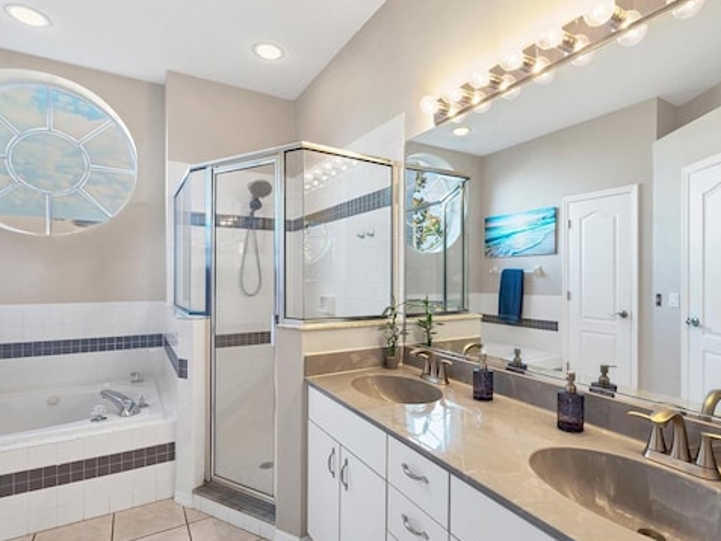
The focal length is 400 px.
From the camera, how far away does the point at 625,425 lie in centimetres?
109

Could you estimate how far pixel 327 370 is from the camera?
6.15ft

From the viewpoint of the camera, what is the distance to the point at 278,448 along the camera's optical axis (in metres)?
1.91

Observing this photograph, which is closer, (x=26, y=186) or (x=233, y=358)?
(x=233, y=358)

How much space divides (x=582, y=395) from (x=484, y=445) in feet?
1.28

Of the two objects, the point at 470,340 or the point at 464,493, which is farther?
the point at 470,340

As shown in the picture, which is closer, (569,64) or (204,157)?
(569,64)

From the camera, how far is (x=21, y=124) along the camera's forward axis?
10.1 ft

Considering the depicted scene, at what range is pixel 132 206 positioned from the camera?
10.6 ft

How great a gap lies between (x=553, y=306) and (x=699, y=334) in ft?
1.43

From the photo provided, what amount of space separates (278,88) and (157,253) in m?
1.64

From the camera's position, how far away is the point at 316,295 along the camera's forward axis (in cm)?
210

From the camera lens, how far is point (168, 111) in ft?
9.94

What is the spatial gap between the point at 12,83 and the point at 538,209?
12.0ft

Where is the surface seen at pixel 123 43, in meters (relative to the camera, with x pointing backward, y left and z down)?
(-2.73, 1.54, -1.48)

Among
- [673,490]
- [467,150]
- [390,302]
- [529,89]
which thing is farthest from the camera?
[390,302]

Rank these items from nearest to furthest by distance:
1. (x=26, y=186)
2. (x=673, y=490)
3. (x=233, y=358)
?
(x=673, y=490), (x=233, y=358), (x=26, y=186)

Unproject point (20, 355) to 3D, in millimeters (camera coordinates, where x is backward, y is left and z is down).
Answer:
(-2910, 2368, 602)

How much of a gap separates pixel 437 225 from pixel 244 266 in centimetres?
136

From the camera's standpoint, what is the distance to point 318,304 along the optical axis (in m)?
2.06

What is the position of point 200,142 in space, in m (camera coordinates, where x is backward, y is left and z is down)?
(-3.12, 1.21, -0.97)

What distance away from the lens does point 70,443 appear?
2198 millimetres

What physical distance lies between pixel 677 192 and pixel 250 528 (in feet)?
7.68
